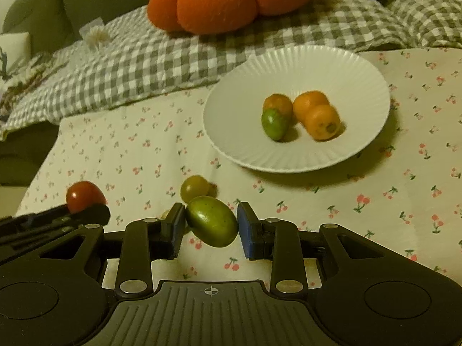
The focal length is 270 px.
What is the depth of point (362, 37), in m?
0.318
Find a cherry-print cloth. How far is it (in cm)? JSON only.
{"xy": [418, 192], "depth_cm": 18.6}
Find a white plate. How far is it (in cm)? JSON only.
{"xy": [355, 87], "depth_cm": 27.1}
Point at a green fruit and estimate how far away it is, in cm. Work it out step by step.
Position in the image: (210, 219)
Endpoints: (198, 237), (225, 204)
Apparent size = √((225 - 198)² + (237 - 204)²) = 43 px
True size ≈ 2.2 cm
Depth = focal length × true size / apparent size = 270 × 2.2 / 43 = 13.8 cm
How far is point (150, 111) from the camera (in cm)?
44.0
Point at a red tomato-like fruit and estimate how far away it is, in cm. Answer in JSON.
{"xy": [83, 193], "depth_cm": 19.5}
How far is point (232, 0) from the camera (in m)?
0.343
